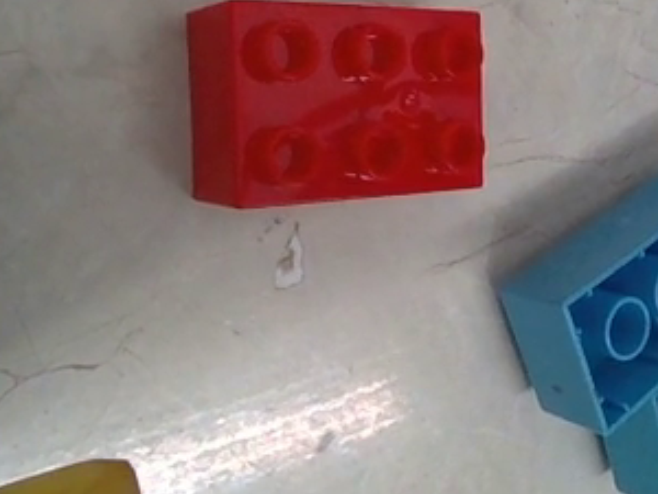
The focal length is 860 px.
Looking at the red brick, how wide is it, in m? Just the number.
0.03

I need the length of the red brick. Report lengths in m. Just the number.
0.05

